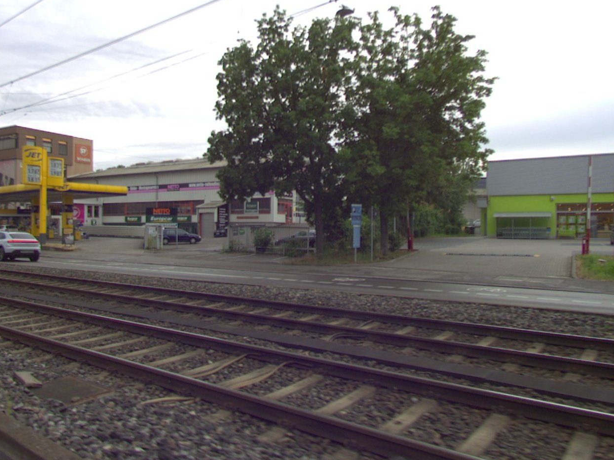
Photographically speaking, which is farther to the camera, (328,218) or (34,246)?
(328,218)

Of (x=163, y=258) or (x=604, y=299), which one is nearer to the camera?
(x=604, y=299)

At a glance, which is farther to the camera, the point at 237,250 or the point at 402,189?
the point at 237,250

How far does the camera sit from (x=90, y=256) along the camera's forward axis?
33310 mm

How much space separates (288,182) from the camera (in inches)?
895

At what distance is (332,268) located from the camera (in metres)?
22.1

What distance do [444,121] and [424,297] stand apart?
14.4m

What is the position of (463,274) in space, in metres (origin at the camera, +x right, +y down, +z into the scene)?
(5.90, 1.62, 19.27)

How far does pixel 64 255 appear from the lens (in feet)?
114

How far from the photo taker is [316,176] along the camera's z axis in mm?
23656

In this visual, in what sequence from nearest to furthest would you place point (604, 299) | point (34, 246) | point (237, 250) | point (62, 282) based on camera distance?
point (604, 299) → point (62, 282) → point (34, 246) → point (237, 250)

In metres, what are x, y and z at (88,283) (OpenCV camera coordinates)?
(-6.68, 1.61, 14.69)

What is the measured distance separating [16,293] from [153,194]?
2405 inches

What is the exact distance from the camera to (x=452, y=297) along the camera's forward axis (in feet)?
38.9

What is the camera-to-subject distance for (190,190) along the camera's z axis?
68397mm

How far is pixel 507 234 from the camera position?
5003 centimetres

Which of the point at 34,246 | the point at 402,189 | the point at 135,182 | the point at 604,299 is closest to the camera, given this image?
the point at 604,299

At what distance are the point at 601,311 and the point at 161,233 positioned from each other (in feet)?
104

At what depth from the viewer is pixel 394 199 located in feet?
77.8

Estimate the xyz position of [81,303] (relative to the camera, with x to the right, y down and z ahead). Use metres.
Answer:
(-5.10, 1.62, 10.86)

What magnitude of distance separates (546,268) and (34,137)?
7707cm

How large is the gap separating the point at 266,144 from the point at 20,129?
66.8 meters

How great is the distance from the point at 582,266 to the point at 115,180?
69.7 m
